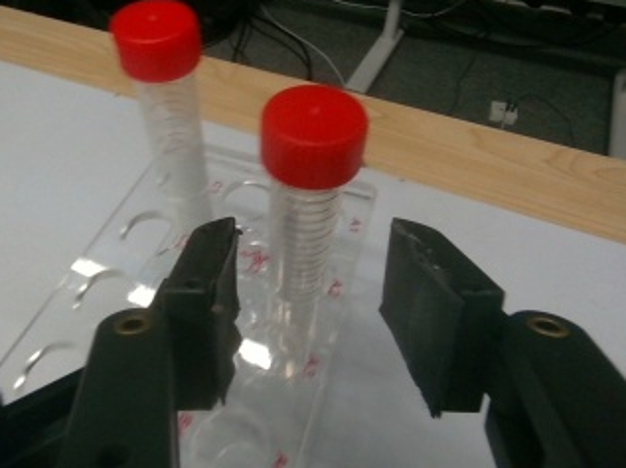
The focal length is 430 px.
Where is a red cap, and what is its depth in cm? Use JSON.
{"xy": [155, 28], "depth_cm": 10.0}
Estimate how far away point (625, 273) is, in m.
0.207
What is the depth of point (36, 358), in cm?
18.3
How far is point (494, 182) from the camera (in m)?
0.271
